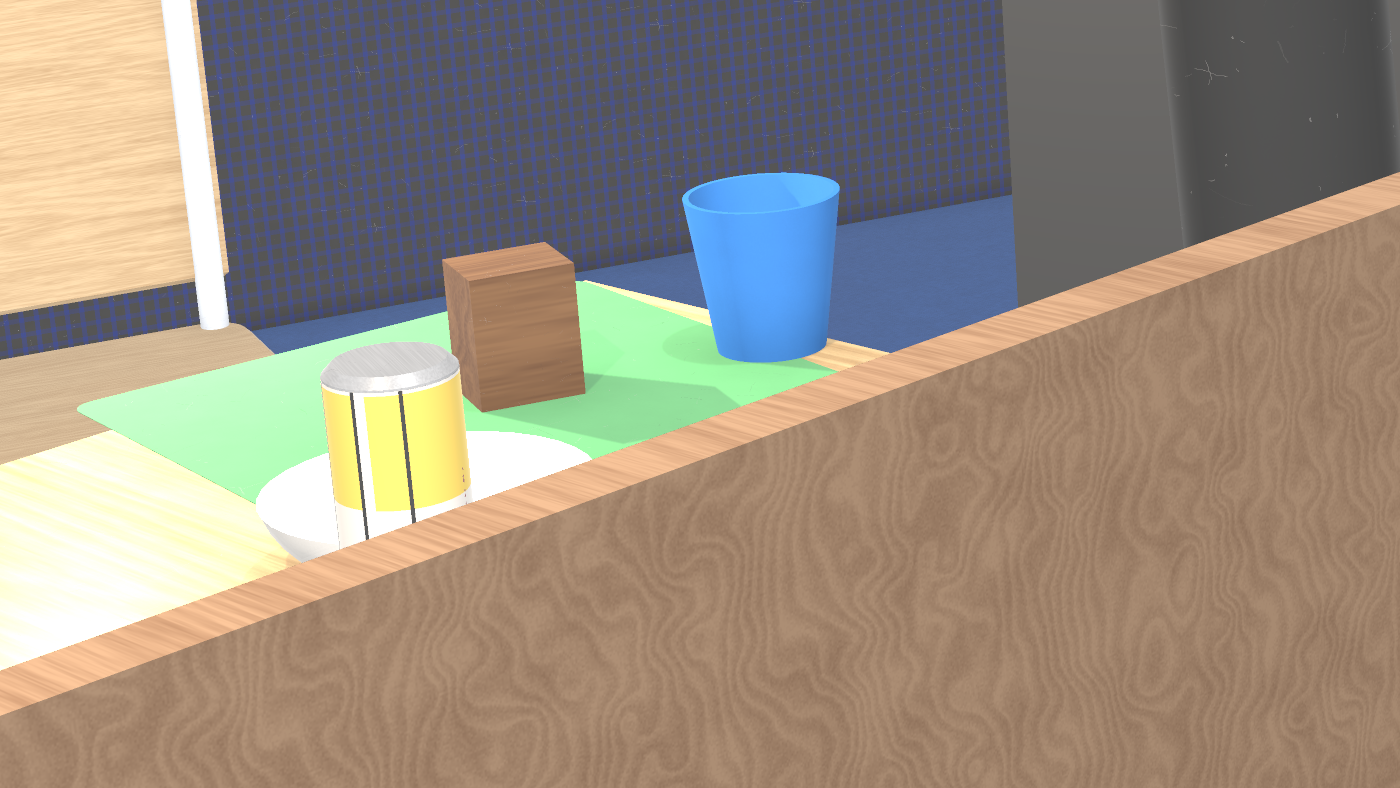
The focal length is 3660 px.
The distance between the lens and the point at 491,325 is 1.75 m.
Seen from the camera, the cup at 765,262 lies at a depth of 1.78 m.
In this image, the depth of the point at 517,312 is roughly 1.75 m.
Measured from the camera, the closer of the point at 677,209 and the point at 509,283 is the point at 509,283.
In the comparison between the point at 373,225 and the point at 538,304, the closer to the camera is the point at 538,304.
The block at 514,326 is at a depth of 1.75 m.
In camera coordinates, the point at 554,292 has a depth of 1.76 m.
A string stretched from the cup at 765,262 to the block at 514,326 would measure 0.13 m.
